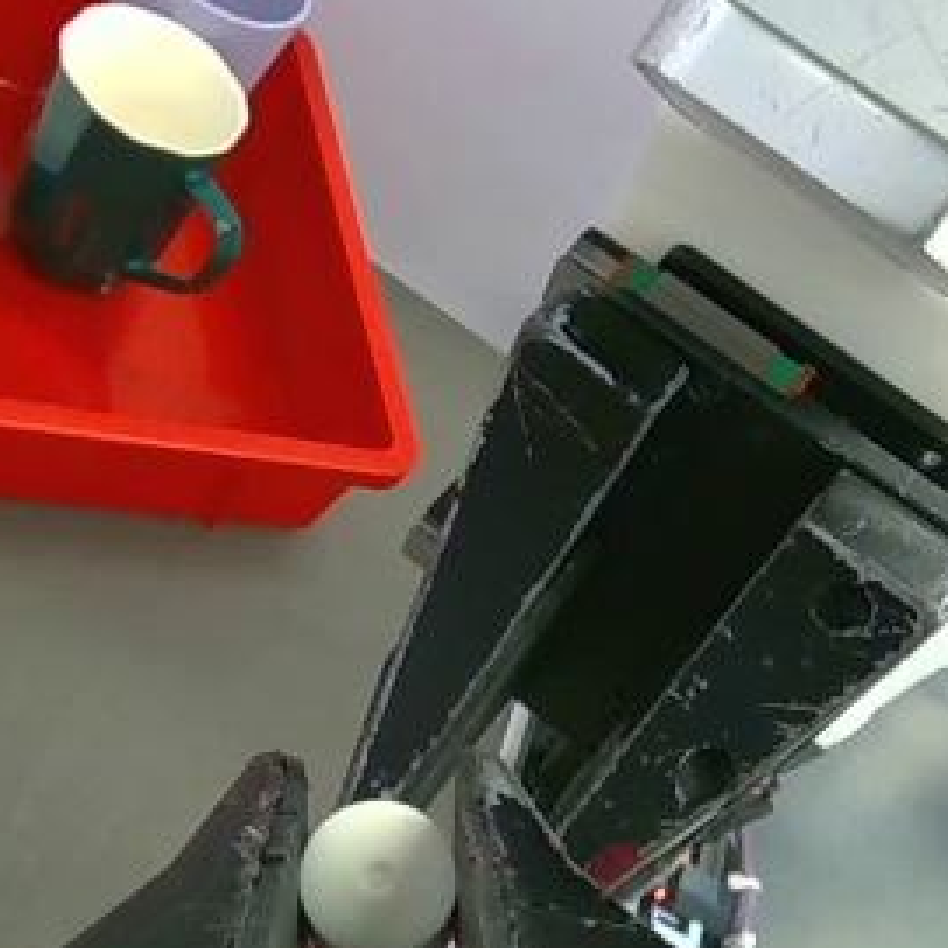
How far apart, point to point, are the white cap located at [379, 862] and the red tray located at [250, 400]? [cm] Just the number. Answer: 57.2
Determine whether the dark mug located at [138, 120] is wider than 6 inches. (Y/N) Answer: N.
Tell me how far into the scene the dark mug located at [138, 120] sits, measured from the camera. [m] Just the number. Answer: 0.569
